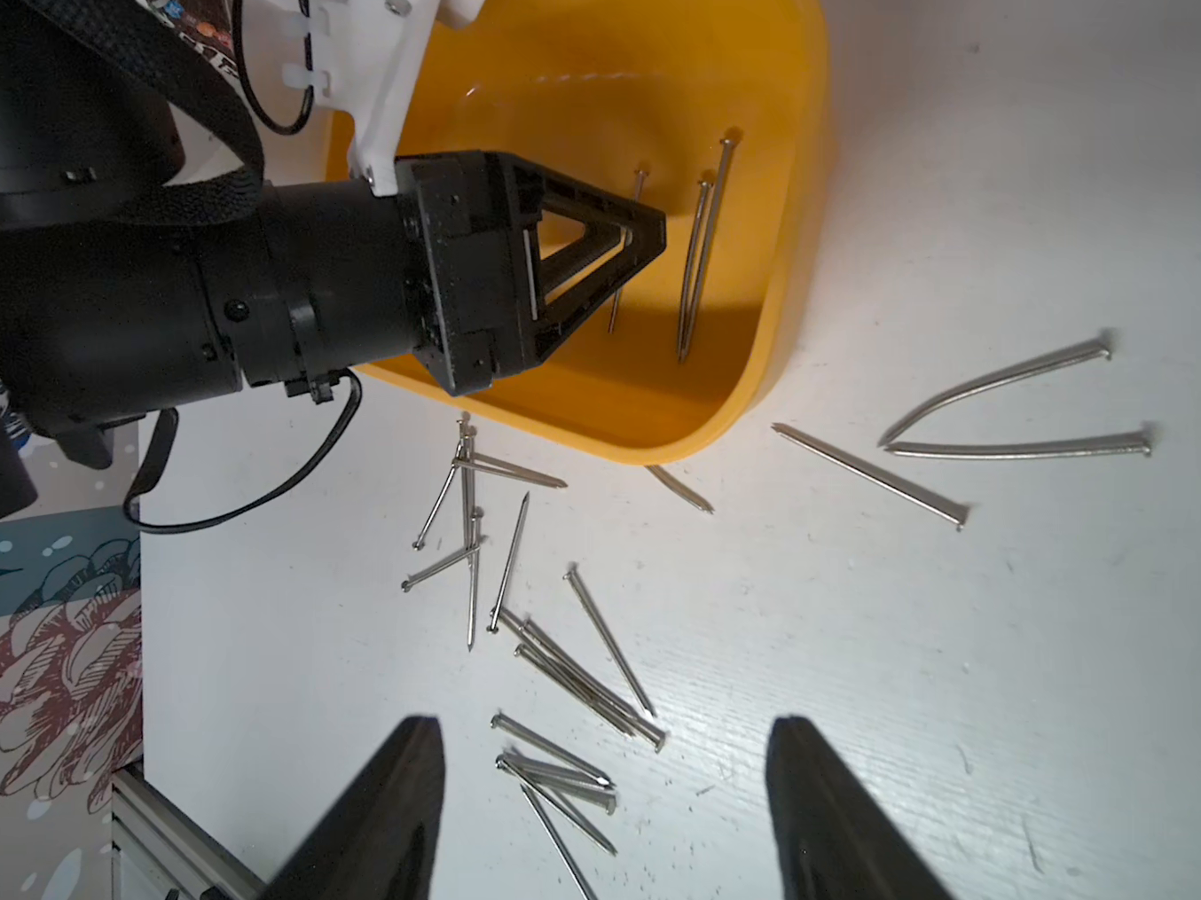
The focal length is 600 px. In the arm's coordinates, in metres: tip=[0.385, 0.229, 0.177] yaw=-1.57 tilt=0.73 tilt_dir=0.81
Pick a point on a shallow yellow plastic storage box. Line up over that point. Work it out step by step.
Shallow yellow plastic storage box: at (631, 48)
Going straight down, the gripper lands at: (835, 552)
Gap right in the picture ~ -0.078 m
Gap up in the picture ~ 0.198 m
Picture right, in the arm's axes = (cos(yaw), sin(yaw)) = (cos(-1.57), sin(-1.57)) = (0.001, -1.000)
Picture up, in the arm's axes = (-sin(yaw), cos(yaw)) = (1.000, 0.001)
Move = gap right * picture right + gap up * picture up = -0.078 * (0.001, -1.000) + 0.198 * (1.000, 0.001) = (0.198, 0.078) m
Goal = tip + move = (0.385, 0.229) + (0.198, 0.078) = (0.583, 0.307) m
Length of the move = sqrt(0.198**2 + 0.078**2) = 0.213 m
Lined up to begin with (within 0.02 m)? 0.213 >= 0.02, so no
